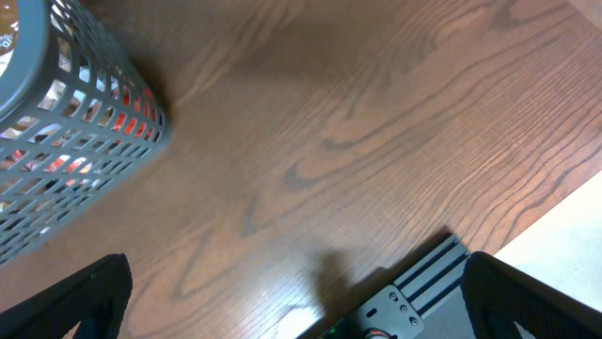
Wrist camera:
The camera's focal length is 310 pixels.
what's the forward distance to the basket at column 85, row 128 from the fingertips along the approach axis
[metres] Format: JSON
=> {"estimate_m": 0.21}
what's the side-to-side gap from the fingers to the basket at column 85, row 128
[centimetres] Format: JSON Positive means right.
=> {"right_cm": -21}
